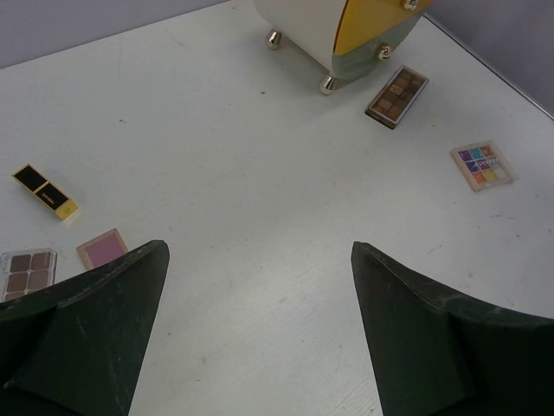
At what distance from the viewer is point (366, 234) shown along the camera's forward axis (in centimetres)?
42.6

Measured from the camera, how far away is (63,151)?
17.11 inches

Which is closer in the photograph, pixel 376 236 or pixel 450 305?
pixel 450 305

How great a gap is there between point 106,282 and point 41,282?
0.33 metres

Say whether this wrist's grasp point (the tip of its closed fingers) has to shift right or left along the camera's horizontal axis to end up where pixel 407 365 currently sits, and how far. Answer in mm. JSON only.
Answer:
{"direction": "right", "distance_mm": 42}

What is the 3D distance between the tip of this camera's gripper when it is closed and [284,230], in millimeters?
269

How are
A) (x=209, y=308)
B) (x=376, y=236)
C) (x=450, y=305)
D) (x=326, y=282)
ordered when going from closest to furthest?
(x=450, y=305)
(x=209, y=308)
(x=326, y=282)
(x=376, y=236)

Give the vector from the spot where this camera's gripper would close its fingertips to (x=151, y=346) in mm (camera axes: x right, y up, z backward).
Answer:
(-116, -121, -195)

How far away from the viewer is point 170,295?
1.212 feet

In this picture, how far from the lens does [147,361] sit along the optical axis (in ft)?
1.11

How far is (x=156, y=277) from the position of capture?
13.8 cm

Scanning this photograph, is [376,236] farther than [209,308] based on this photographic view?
Yes

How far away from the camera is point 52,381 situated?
0.243ft

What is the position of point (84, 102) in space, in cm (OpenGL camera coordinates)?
(-26.1, 15.2, -47.3)

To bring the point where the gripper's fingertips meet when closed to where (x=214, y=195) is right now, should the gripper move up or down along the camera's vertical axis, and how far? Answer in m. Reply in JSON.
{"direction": "up", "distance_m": 0.037}

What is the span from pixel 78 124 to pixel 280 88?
0.29 m

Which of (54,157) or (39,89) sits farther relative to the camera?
(39,89)

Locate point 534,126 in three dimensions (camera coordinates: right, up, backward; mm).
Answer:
(427, 138, -544)

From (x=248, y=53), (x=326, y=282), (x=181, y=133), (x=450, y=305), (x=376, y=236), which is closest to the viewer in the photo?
(x=450, y=305)

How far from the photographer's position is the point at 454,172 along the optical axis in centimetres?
48.4

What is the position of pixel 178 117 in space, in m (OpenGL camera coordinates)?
(-0.129, 0.132, -0.477)

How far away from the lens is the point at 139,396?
324 millimetres

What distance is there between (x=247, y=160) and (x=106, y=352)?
14.82 inches

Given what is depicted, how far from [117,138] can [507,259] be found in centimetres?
53.3

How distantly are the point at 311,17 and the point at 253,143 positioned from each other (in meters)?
0.17

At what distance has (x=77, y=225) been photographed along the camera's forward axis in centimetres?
39.2

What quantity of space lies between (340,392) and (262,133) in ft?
1.10
